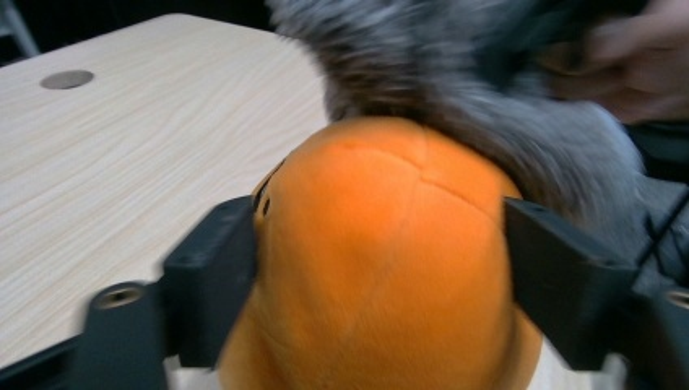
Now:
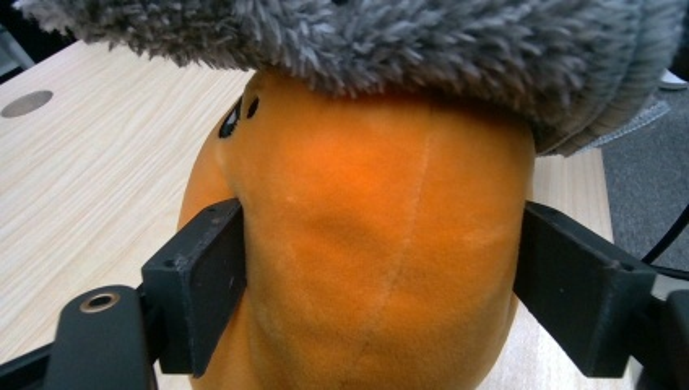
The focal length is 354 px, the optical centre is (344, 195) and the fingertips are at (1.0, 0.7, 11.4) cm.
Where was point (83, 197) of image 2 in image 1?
[129, 176]
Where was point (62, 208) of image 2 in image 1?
[101, 188]
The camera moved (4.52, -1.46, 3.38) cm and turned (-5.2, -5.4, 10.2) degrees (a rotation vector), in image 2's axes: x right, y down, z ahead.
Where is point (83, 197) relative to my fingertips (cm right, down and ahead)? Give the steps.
Same point in image 1: (129, 176)
Lens distortion: small
Without the rotation = (129, 176) rotated by (5.2, 5.4, -10.2) degrees = (169, 179)
Shift in x = 169 - 83 = 86 px
Pixels from centre = 169 - 344 = -175 px
Depth = (focal length · move right - pixels from centre · move ahead) / shift = (354 · 4.52 - (-175) · 3.38) / 86 = (1600.08 - (-591.5)) / 86 = 2191.58 / 86 = 25.5 cm
Right of the camera ≈ -19.0 cm
Down from the camera ≈ 0.2 cm
Offset = (right, down, depth) - fingertips = (-19.0, 0.2, 25.5) - (1.0, 0.7, 11.4) = (-20.0, -0.5, 14.1) cm
Between the fingers? no
